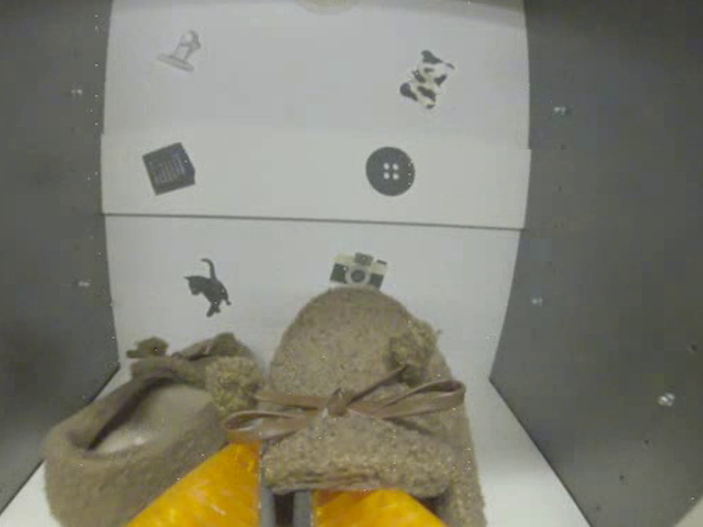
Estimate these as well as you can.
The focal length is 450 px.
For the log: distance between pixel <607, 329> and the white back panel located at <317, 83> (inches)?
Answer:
Close to 11 inches.
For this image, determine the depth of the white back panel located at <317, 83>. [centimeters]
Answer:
Close to 31 centimeters.
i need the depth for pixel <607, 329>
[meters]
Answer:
0.24 meters, roughly.
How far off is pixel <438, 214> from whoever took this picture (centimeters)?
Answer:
It's about 34 centimeters away.
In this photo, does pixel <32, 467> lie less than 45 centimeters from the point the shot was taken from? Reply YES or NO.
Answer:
YES
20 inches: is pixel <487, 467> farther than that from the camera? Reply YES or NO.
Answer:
NO
